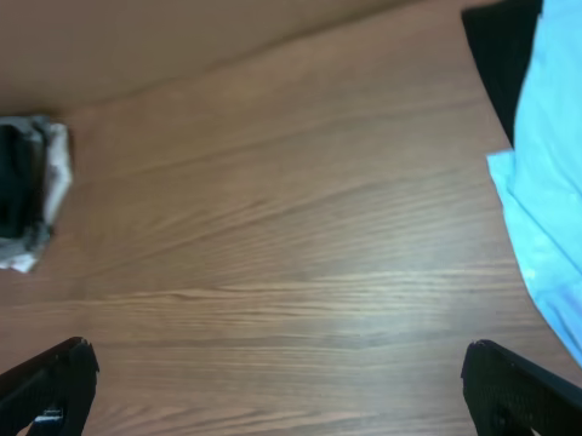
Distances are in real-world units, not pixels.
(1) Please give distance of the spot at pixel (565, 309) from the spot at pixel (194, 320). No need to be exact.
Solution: Approx. 46 cm.
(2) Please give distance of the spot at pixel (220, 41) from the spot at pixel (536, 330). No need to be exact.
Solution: Approx. 58 cm.
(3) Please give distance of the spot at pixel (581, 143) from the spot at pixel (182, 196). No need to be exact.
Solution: Approx. 53 cm.
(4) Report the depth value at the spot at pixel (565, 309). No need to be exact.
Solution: Approx. 42 cm.
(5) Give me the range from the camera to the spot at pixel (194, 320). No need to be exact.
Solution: Approx. 57 cm.
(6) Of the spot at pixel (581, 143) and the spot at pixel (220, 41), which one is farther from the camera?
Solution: The spot at pixel (220, 41).
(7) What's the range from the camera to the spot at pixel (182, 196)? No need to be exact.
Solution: Approx. 63 cm.
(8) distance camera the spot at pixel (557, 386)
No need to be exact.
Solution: Approx. 7 cm.
